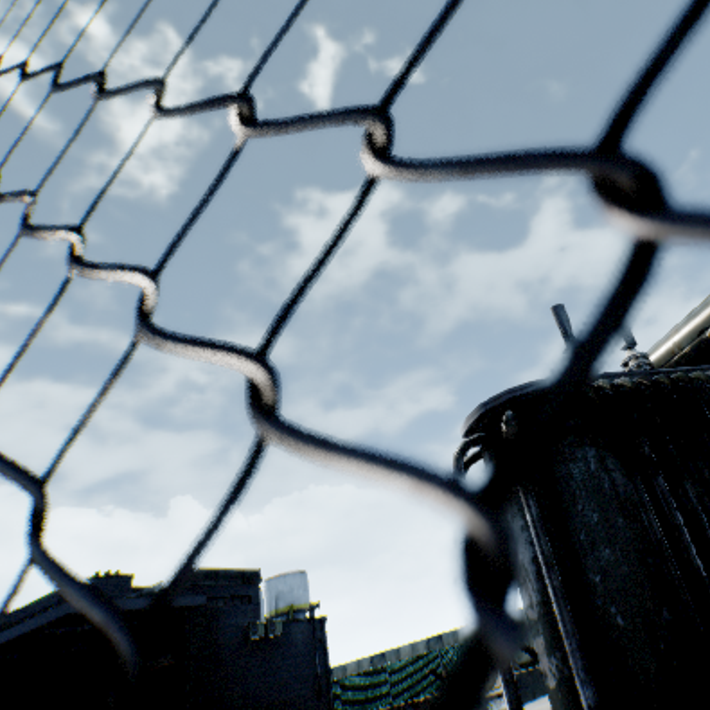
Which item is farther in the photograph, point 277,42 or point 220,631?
point 220,631

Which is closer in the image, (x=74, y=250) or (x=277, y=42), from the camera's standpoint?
(x=277, y=42)

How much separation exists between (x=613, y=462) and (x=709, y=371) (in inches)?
60.6

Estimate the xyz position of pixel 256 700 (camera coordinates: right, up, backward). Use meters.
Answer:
(-3.74, -14.20, -26.44)

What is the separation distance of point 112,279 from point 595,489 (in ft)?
15.7

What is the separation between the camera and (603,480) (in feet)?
14.7

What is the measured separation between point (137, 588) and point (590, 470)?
112 feet

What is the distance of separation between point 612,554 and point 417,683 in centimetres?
3385

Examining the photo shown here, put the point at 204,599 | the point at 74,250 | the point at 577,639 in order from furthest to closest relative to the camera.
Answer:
the point at 204,599
the point at 577,639
the point at 74,250

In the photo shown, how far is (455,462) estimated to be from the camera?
16.3ft

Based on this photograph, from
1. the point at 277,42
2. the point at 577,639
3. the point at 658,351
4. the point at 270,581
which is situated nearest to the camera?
the point at 277,42

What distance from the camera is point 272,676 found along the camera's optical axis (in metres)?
27.5

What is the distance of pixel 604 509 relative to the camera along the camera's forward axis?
4373 millimetres

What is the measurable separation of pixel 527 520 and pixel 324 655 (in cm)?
2880

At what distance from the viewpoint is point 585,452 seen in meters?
4.60

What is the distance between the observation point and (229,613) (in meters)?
27.1

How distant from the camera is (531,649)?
19.9m

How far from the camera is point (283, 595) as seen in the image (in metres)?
58.3

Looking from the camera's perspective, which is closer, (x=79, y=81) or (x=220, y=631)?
(x=79, y=81)

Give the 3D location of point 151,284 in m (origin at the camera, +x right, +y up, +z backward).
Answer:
(-0.07, 0.03, -0.22)

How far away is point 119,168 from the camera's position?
11.0 inches

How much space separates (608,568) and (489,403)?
60.9 inches

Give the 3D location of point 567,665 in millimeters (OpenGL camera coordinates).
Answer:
(1541, -2190, -4125)
